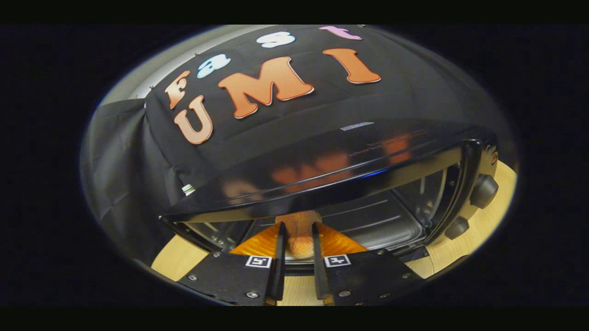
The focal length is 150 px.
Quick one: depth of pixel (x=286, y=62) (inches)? Depth: 18.8in.
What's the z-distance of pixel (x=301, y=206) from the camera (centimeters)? It's 7.6cm away.
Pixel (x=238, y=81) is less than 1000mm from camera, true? Yep.
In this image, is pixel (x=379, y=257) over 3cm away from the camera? Yep.
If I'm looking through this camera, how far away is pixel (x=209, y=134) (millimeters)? It's roughly 682mm from the lens.
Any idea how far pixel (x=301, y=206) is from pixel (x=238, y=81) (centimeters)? It comes to 73.7cm.
